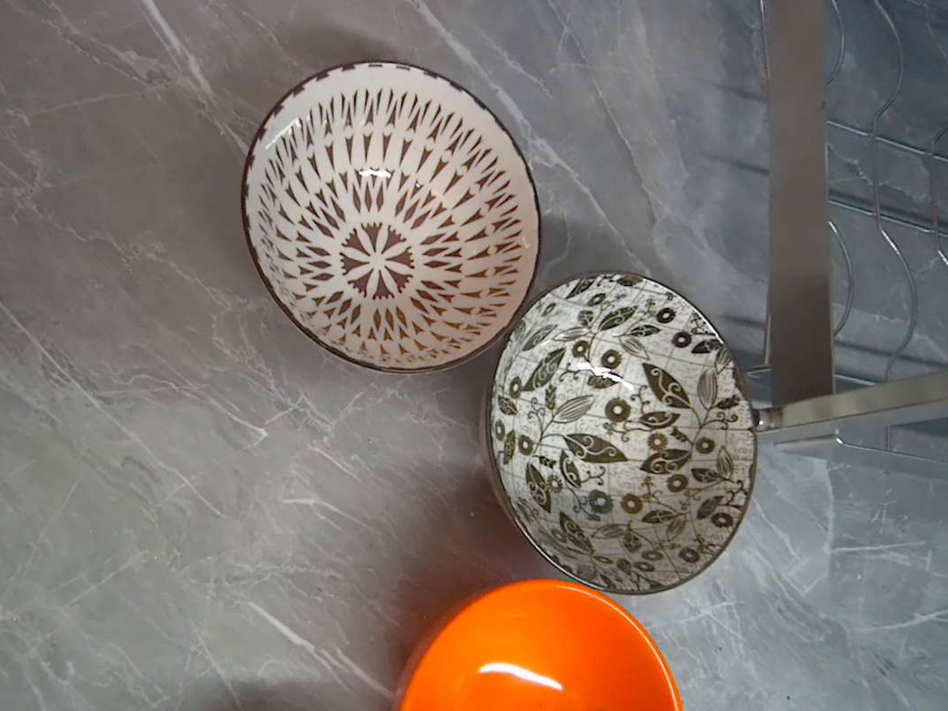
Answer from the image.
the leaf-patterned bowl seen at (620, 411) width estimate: 10.8 centimetres
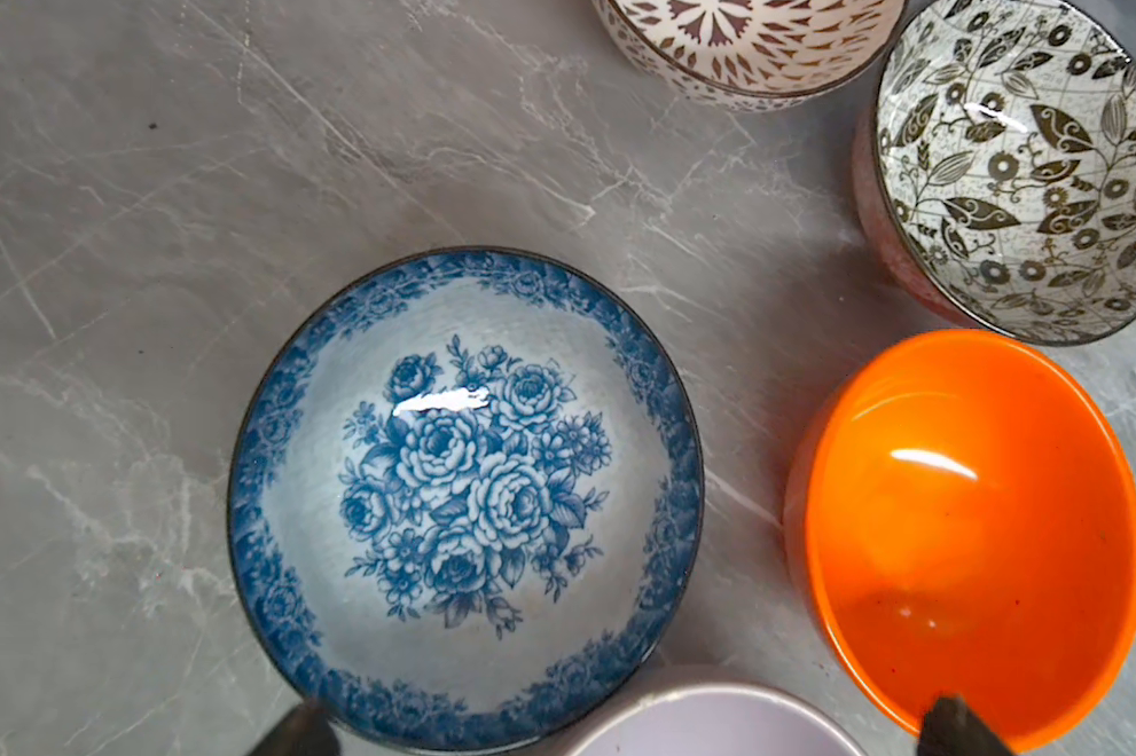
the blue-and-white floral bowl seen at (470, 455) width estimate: 11.8 centimetres
